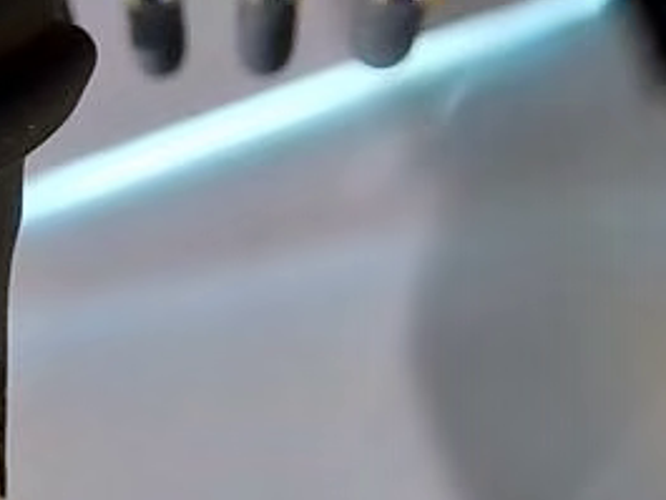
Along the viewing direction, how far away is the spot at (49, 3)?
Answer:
6.4 cm
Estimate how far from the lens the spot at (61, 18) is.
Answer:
7.0 cm
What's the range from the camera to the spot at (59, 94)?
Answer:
6.6 cm
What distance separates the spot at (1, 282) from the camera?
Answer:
7.7 cm
